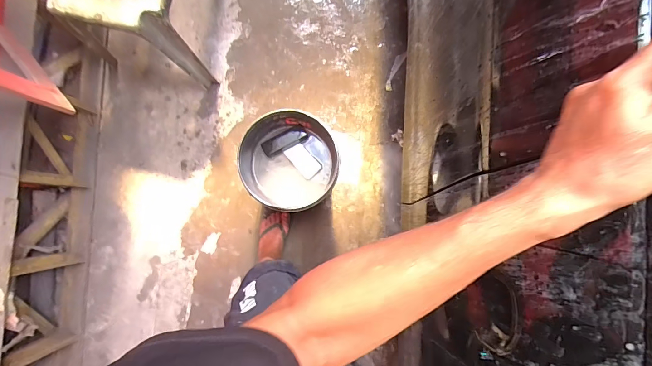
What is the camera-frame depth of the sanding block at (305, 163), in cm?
109.5
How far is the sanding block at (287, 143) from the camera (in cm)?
109.5
